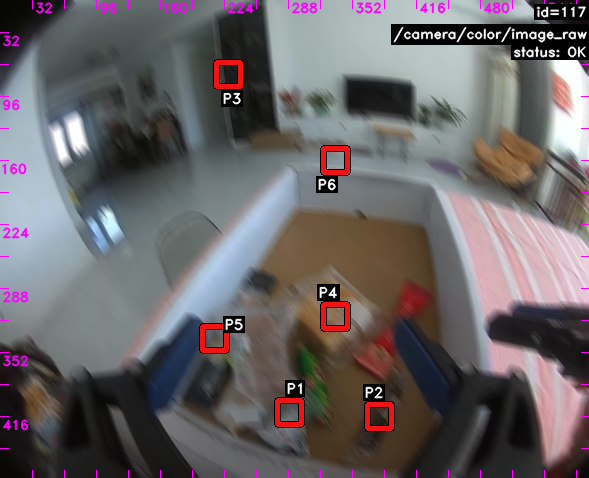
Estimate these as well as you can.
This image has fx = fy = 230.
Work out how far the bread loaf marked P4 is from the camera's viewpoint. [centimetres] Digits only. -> 24.0
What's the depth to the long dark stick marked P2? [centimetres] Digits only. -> 17.8
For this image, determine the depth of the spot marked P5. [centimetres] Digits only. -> 27.0
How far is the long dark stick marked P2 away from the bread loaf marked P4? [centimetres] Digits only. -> 12.4
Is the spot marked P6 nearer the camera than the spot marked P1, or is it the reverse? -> spot marked P1
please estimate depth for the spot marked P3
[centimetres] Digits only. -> 239.0
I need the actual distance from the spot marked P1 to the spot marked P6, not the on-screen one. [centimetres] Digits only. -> 239.1
